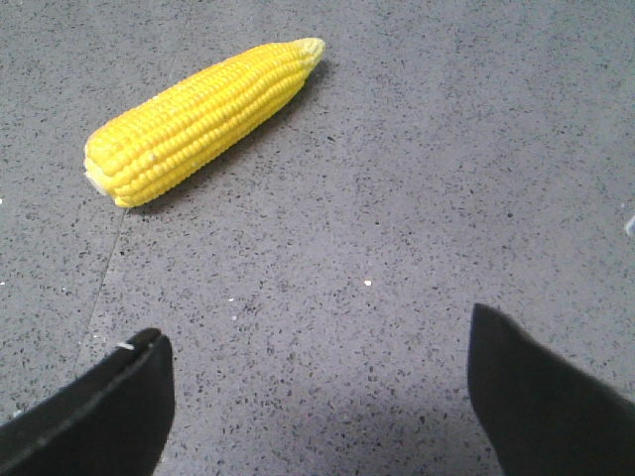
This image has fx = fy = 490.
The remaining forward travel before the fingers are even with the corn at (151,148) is 17.2 cm.
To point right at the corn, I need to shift 9.5 cm left and 1.6 cm up.
